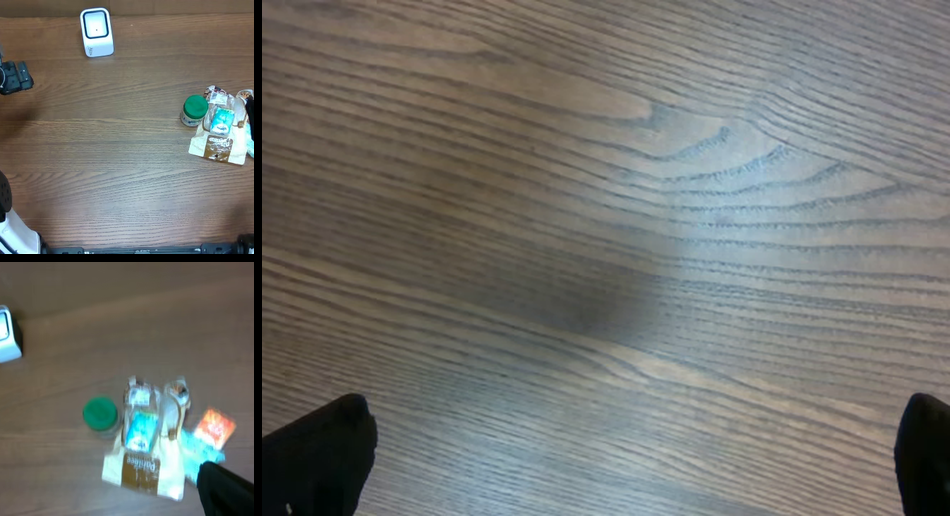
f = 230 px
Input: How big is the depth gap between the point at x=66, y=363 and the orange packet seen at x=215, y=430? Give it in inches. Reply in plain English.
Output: The camera's distance to the point at x=66, y=363 is greater than its distance to the orange packet seen at x=215, y=430 by 5.9 inches.
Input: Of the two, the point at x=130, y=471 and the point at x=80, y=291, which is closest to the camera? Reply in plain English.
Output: Out of the point at x=130, y=471 and the point at x=80, y=291, closest to the camera is the point at x=130, y=471.
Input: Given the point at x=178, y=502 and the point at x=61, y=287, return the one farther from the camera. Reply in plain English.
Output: Between the point at x=61, y=287 and the point at x=178, y=502, the one that lies farther from the camera is the point at x=61, y=287.
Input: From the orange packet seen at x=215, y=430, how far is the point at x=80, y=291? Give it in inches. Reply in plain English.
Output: The vector from the orange packet seen at x=215, y=430 to the point at x=80, y=291 has a length of 19.6 inches.
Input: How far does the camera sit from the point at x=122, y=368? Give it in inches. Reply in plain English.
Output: The photo places the point at x=122, y=368 at a depth of 22.5 inches.
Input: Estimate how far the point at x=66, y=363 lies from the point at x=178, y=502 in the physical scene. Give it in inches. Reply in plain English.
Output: The actual distance between the point at x=178, y=502 and the point at x=66, y=363 is close to 16.0 inches.
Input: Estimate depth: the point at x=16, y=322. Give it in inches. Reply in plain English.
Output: The photo places the point at x=16, y=322 at a depth of 25.1 inches.
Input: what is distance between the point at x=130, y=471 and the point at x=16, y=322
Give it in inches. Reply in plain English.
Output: The point at x=16, y=322 lies at a distance from the point at x=130, y=471 of about 20.7 inches.
